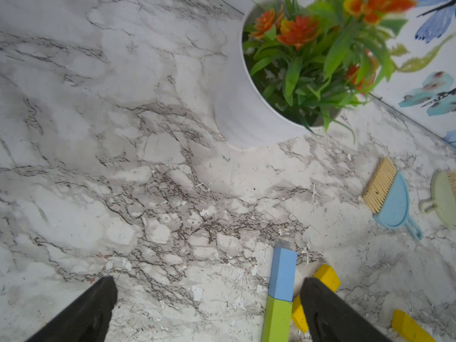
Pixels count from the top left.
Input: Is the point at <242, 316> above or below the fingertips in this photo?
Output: The point at <242, 316> appears below the fingertips in the photo.
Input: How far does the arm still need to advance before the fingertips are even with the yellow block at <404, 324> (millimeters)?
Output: The yellow block at <404, 324> is 118 mm ahead.
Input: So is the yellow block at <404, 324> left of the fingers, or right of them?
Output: Pretty sure it's right.
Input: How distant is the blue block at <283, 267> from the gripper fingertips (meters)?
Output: It measures 0.209 m.
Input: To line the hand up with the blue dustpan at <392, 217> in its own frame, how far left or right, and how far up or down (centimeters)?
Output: Move 35.2 cm to the right and 14.2 cm down.
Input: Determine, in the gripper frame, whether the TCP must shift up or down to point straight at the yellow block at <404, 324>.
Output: To aim directly at the yellow block at <404, 324>, the end effector must shift, in its own frame, down.
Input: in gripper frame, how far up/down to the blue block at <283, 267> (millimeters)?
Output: The up/down move of the end effector in its own frame that lines it up with the blue block at <283, 267> is 135 mm down.
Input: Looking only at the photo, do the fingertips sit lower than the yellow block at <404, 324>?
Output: No.
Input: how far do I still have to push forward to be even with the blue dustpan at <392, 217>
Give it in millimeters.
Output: 230 mm forward.
